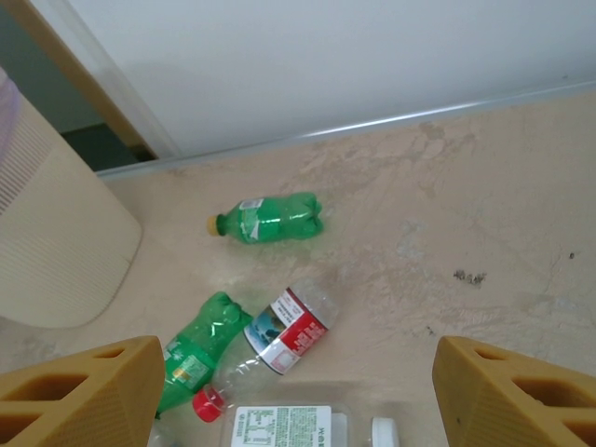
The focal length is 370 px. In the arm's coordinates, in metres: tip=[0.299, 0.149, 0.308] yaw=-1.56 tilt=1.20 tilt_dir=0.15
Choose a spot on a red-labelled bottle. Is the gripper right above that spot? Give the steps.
Red-labelled bottle: at (279, 340)
Going straight down, the gripper lands: below the picture
Gap right in the picture: about -0.101 m
Gap up in the picture: about 0.107 m
Picture right, in the arm's axes = (cos(yaw), sin(yaw)) = (cos(-1.56), sin(-1.56)) = (0.011, -1.000)
Picture up, in the arm's axes = (-sin(yaw), cos(yaw)) = (1.000, 0.011)
Move = gap right * picture right + gap up * picture up = -0.101 * (0.011, -1.000) + 0.107 * (1.000, 0.011) = (0.106, 0.102) m
New position = tip + move = (0.299, 0.149) + (0.106, 0.102) = (0.405, 0.251) m
Distance to move = sqrt(0.106^2 + 0.102^2) = 0.147 m
Lined up (within 0.02 m)? 0.147 >= 0.02, so no
